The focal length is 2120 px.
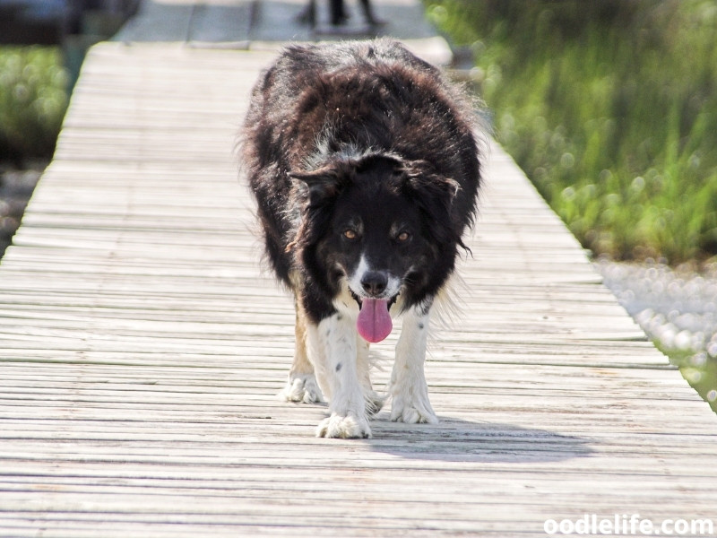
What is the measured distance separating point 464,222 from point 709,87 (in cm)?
1266

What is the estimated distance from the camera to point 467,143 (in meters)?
8.62

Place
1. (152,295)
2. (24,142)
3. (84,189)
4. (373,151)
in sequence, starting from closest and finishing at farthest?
(373,151) → (152,295) → (84,189) → (24,142)

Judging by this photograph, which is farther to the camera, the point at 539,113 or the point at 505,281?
the point at 539,113

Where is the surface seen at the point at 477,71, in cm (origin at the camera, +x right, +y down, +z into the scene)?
(105, -175, 1878)

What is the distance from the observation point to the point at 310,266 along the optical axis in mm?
7992

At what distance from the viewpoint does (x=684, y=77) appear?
21266 millimetres

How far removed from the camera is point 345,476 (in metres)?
7.11

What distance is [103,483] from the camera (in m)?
6.78

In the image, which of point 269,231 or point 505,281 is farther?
point 505,281

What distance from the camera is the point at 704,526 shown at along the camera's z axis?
256 inches

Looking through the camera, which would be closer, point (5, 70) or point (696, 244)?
point (696, 244)

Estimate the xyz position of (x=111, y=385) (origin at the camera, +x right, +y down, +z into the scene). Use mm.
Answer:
(-1010, 475, 8695)

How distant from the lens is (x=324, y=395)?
8469 millimetres

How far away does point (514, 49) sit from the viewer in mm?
23719

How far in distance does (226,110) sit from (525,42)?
22.6 ft

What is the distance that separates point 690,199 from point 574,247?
4947mm

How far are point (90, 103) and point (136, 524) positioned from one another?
11.9 metres

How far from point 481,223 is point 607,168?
5.51 m

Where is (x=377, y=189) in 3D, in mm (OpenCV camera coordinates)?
(69, -283, 7586)

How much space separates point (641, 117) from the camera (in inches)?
781

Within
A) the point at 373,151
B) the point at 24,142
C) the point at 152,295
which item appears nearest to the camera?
the point at 373,151

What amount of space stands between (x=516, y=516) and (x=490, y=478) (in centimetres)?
56
